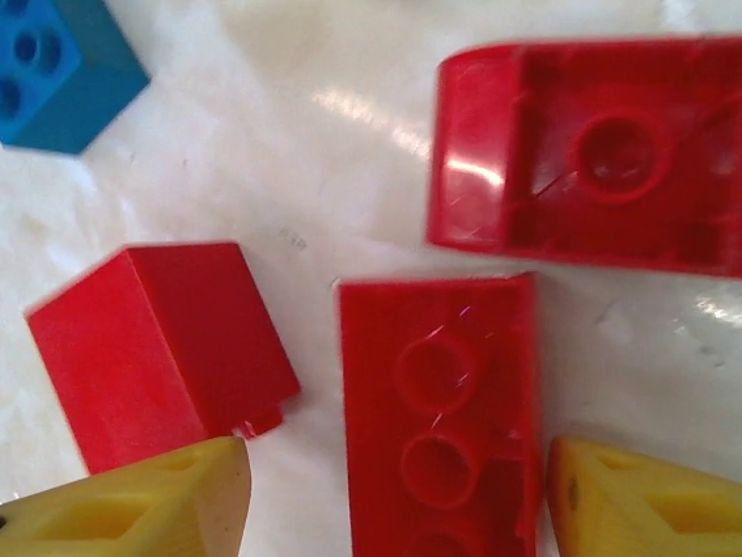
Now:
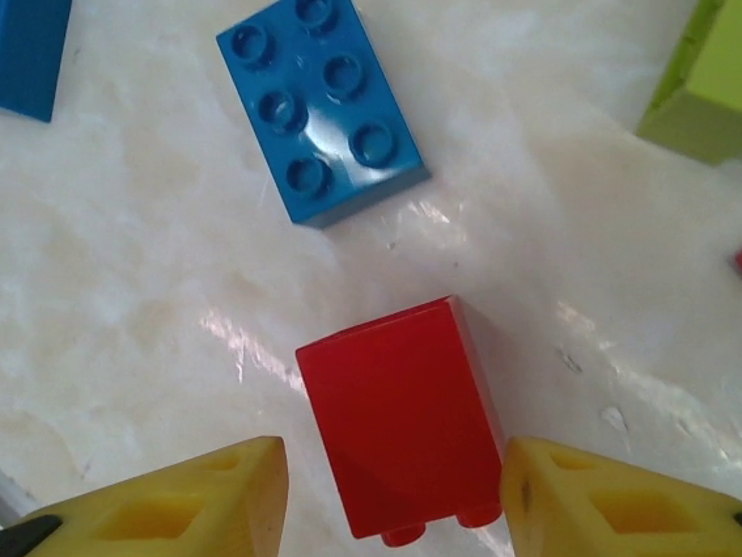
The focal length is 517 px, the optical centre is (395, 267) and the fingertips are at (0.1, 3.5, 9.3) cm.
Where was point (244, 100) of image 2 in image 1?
out of view
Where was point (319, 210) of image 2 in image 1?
[22, 128]
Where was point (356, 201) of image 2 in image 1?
[64, 115]
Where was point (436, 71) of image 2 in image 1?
out of view
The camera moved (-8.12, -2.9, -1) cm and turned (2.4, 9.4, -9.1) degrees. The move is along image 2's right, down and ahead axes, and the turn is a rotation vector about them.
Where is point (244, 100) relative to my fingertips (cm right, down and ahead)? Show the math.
Same point in image 1: out of view, so can't triangulate
Depth by eye ≈ 11.4 cm
Right of the camera = (x - centre x) · depth / focal length = (244 - 395) · 11.4 / 517 = -3.3 cm
Down from the camera = (y - centre y) · depth / focal length = (100 - 267) · 11.4 / 517 = -3.7 cm
From the fingertips = (right, down, depth) - fingertips = (-3.3, -3.7, 11.4) - (0.1, 3.5, 9.3) = (-3.4, -7.2, 2.1) cm
Would closing now pinch that exact spot? no
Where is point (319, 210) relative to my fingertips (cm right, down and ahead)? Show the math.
Same point in image 1: (22, 128)
Lens distortion: small
With the camera's turn undone = (22, 128) rotated by (-2.4, -9.4, 9.1) degrees = (-88, 61)
Disparity in x = -88 - 319 = -407 px
Pixels from centre = -88 - 395 = -483 px
Depth = (focal length · move right - pixels from centre · move ahead) / disparity = (517 · (-8.12) - (-483) · (-1)) / (-407) = (-4198.04 - 483) / (-407) = -4681.04 / (-407) = 11.5 cm
Right of the camera = (x - centre x) · depth / focal length = (319 - 395) · 11.5 / 517 = -1.7 cm
Down from the camera = (y - centre y) · depth / focal length = (210 - 267) · 11.5 / 517 = -1.3 cm
From the fingertips = (right, down, depth) - fingertips = (-1.7, -1.3, 11.5) - (0.1, 3.5, 9.3) = (-1.8, -4.8, 2.2) cm
Would closing now pinch that exact spot? no
